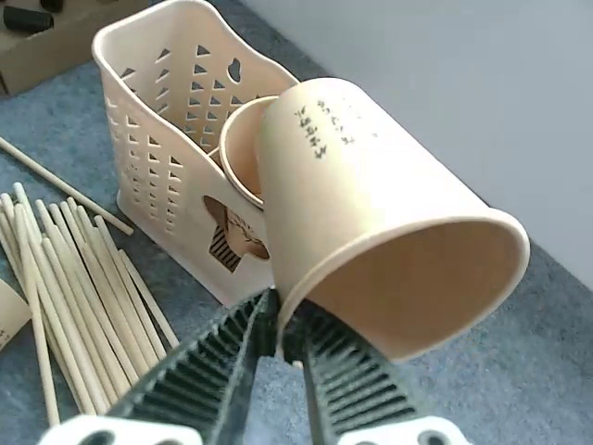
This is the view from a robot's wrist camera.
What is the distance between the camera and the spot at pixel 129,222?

approximately 32.7 centimeters

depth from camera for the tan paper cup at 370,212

approximately 10.2 centimeters

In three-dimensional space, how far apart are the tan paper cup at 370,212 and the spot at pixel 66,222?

approximately 28.4 centimeters

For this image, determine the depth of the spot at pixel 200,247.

approximately 28.2 centimeters

